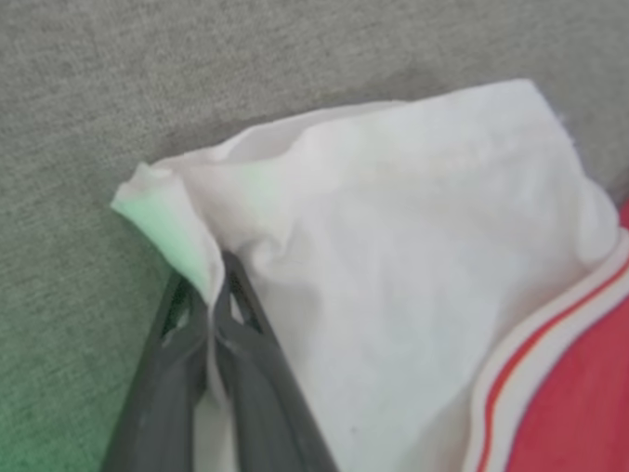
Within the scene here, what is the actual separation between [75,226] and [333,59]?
91 millimetres

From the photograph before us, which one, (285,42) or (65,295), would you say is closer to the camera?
(65,295)

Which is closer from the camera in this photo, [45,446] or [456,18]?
[45,446]

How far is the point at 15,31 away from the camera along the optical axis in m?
0.09

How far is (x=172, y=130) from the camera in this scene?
11.2 centimetres

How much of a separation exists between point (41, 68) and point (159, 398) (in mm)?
82

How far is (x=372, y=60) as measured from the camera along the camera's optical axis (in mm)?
149

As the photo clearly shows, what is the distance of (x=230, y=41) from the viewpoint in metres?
0.12

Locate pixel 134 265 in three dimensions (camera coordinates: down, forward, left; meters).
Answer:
(0.007, 0.106, 0.043)

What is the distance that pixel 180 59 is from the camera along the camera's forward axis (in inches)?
4.52

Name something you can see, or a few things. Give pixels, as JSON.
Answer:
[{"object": "white sleeve", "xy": [418, 245]}]

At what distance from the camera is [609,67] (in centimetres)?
22.2

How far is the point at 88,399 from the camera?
0.326 feet

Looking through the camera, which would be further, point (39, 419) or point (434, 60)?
point (434, 60)

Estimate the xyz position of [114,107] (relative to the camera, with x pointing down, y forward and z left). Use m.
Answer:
(-0.032, 0.105, 0.049)

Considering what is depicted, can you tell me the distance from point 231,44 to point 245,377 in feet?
0.30

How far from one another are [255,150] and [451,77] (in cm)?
8.6

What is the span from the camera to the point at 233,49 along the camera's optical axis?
0.12m
